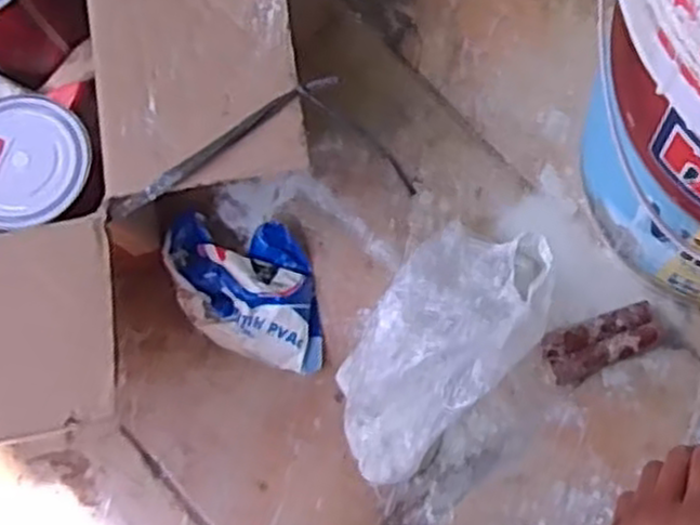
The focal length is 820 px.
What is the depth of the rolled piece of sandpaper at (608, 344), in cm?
69.2
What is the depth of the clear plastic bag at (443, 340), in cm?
64.5
